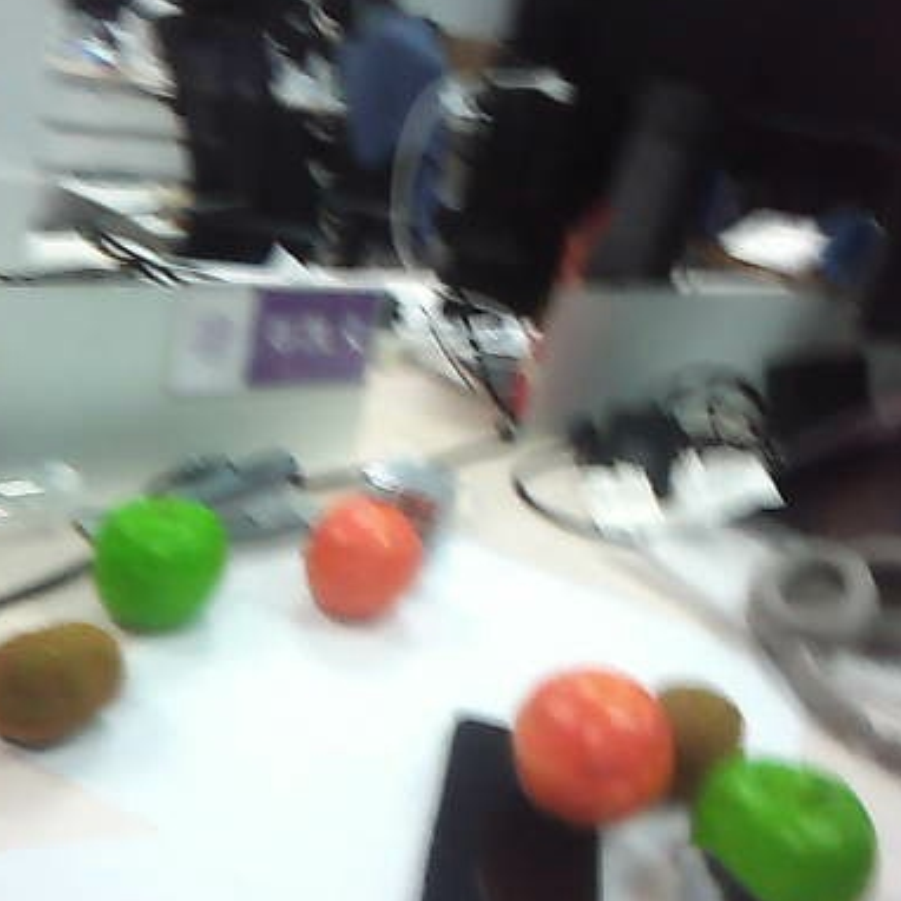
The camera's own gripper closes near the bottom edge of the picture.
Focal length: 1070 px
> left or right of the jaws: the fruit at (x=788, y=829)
right
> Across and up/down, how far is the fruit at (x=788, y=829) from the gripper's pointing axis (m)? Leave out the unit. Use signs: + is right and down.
(0.187, 0.291)
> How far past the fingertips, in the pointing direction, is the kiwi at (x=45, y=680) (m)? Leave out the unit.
0.319
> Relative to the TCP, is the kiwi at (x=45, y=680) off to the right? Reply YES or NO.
NO
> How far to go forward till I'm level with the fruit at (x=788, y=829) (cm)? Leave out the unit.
25.9
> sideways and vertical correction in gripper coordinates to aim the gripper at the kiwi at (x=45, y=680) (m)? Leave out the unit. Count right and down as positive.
(-0.144, 0.265)
